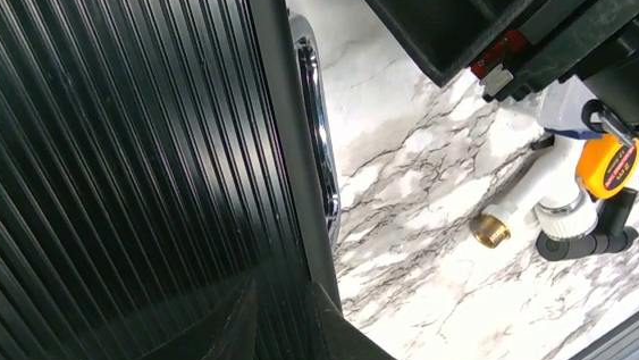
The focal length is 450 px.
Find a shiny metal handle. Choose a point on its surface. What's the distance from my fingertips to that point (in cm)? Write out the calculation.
Where the fingertips would meet: pixel (280, 292), depth ≈ 14.9 cm
Shiny metal handle: pixel (302, 34), depth ≈ 18.8 cm
Forward = object depth − fingertip depth = 18.8 − 14.9 = 3.9 cm
Right of the fingertips ≈ 0.8 cm
Down from the fingertips ≈ -10.4 cm
Straight-line distance = √(forward² + right² + down²) = √(3.9² + 0.8² + (-10.4)²) = 11.1 cm
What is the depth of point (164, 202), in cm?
13.1
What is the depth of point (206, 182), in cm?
13.6
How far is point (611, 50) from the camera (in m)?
0.136
